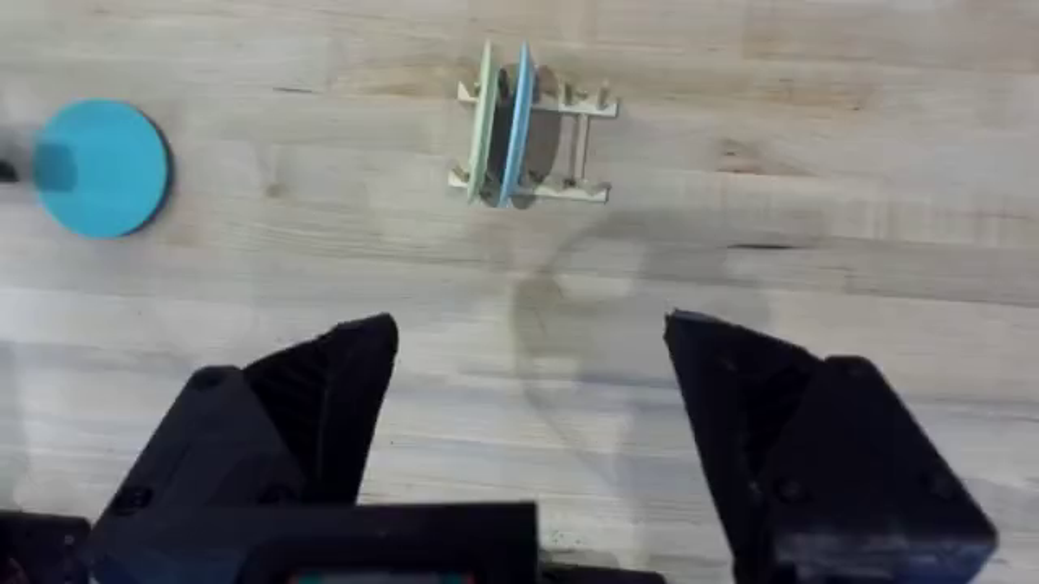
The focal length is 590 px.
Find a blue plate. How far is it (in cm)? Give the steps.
Location: (99, 159)
Opposite edges: (101, 101), (101, 236)
Size in the image = 236 − 101 = 135 px
True size ≈ 11.2 cm
Depth = focal length × true size / size in the image = 590 × 11.2 / 135 = 48.9 cm
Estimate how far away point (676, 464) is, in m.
0.49
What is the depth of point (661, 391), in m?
0.49
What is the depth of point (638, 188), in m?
0.48
